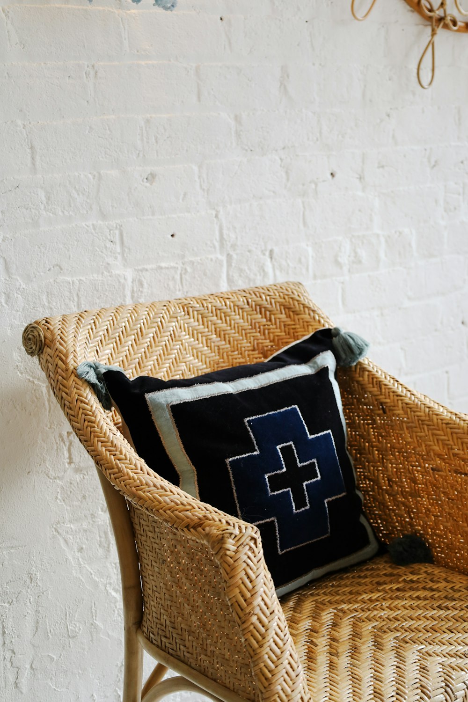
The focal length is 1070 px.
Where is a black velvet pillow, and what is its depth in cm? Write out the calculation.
Position in the image: (261, 453)
Endpoints: (101, 367), (376, 548)
Size in pixels = sqrt((376 - 101)^2 + (548 - 367)^2) = 329 px
True size ≈ 58.0 cm
Depth = focal length * true size / size in pixels = 1070 * 58.0 / 329 = 188.6 cm
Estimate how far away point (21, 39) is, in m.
2.034
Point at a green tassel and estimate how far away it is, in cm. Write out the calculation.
Position in the image: (97, 380)
Endpoints: (88, 361), (112, 408)
Size in pixels = sqrt((112 - 88)^2 + (408 - 361)^2) = 53 px
True size ≈ 9.1 cm
Depth = focal length * true size / size in pixels = 1070 * 9.1 / 53 = 183.7 cm
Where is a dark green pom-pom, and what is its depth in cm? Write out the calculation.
Position in the image: (410, 550)
Endpoints: (388, 547), (431, 553)
Size in pixels = sqrt((431 - 388)^2 + (553 - 547)^2) = 43 px
True size ≈ 8.2 cm
Depth = focal length * true size / size in pixels = 1070 * 8.2 / 43 = 204.0 cm
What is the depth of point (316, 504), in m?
1.899
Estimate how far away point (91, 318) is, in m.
1.951
